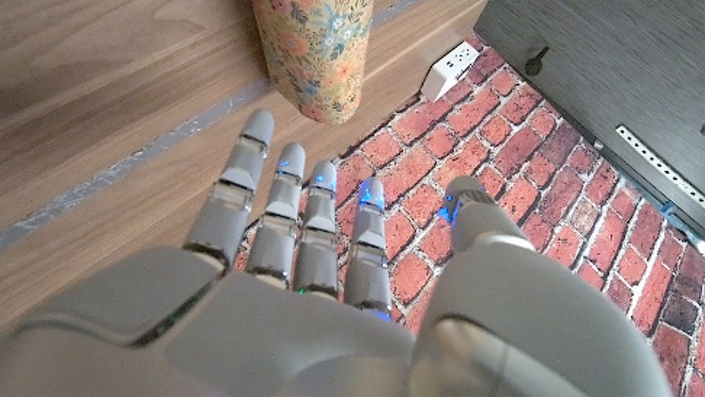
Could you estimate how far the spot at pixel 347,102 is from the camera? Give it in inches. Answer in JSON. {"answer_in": 12}
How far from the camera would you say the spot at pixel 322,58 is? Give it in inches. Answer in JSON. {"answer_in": 10}
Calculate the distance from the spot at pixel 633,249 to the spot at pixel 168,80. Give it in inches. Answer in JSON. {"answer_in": 37}
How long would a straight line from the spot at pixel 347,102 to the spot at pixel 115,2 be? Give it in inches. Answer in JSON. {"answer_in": 7}
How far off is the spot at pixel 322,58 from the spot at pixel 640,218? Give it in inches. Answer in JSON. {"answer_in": 37}
